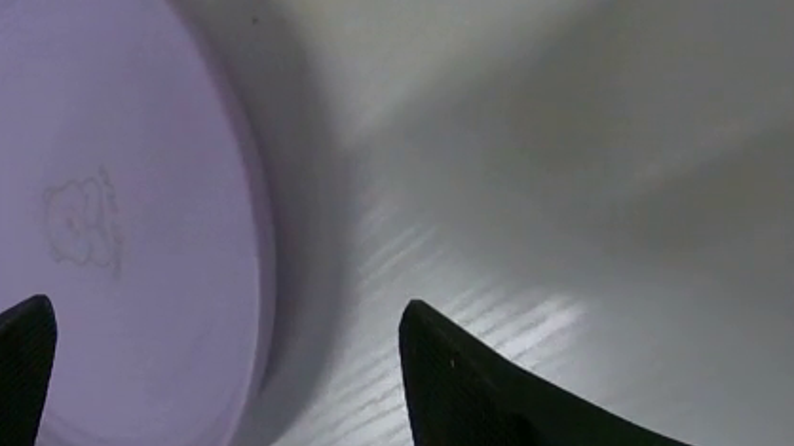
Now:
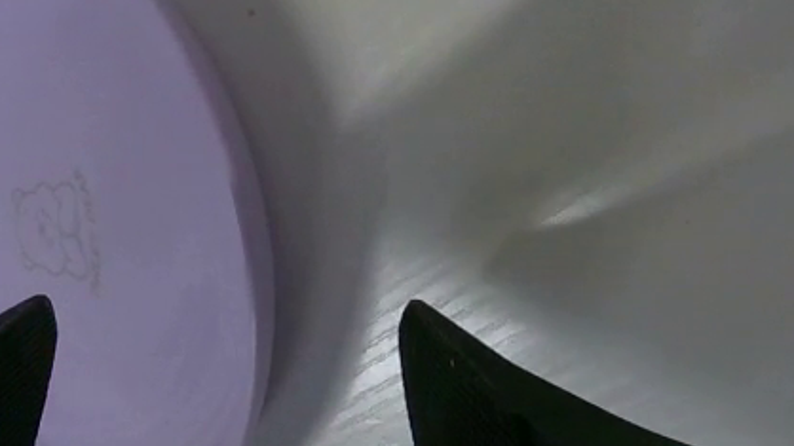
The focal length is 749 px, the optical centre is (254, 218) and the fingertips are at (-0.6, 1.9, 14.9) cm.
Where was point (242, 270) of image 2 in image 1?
[251, 254]
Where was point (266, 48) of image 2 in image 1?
[275, 58]
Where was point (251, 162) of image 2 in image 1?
[260, 157]
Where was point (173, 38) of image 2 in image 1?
[193, 46]
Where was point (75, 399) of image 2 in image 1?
[91, 378]
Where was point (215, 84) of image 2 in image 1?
[228, 86]
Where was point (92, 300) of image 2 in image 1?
[112, 287]
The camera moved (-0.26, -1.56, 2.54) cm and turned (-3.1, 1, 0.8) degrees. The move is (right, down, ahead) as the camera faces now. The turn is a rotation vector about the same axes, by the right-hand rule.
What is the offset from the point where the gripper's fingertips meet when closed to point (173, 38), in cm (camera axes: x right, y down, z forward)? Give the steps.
Match in image 1: (193, 46)
Lens distortion: small
Corrected for the turn = (193, 46) rotated by (3.1, -1, -0.8) degrees = (176, 3)
Disparity in y = 3 − 38 = -35 px
Pixels from centre = 3 − 218 = -215 px
Depth = (focal length × move down − pixels from centre × move ahead) / disparity = (749 × (-1.56) − (-215) × 2.54) / (-35) = (-1168.44 − (-546.1)) / (-35) = -622.34 / (-35) = 17.8 cm
Right of the camera = (x − centre x) × depth / focal length = (173 − 254) × 17.8 / 749 = -1.9 cm
Down from the camera = (y − centre y) × depth / focal length = (38 − 218) × 17.8 / 749 = -4.3 cm
From the fingertips = (right, down, depth) − fingertips = (-1.9, -4.3, 17.8) − (-0.6, 1.9, 14.9) = (-1.3, -6.2, 2.9) cm
Between the fingers? no
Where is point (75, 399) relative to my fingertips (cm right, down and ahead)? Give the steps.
Match in image 1: (91, 378)
Lens distortion: small
Corrected for the turn = (91, 378) rotated by (3.1, -1, -0.8) degrees = (81, 339)
Disparity in y = 339 − 399 = -60 px
Pixels from centre = 339 − 218 = 121 px
Depth = (focal length × move down − pixels from centre × move ahead) / disparity = (749 × (-1.56) − 121 × 2.54) / (-60) = (-1168.44 − 307.34) / (-60) = -1475.78 / (-60) = 24.6 cm
Right of the camera = (x − centre x) × depth / focal length = (75 − 254) × 24.6 / 749 = -5.9 cm
Down from the camera = (y − centre y) × depth / focal length = (399 − 218) × 24.6 / 749 = 5.9 cm
From the fingertips = (right, down, depth) − fingertips = (-5.9, 5.9, 24.6) − (-0.6, 1.9, 14.9) = (-5.3, 4.0, 9.7) cm
Between the fingers? no
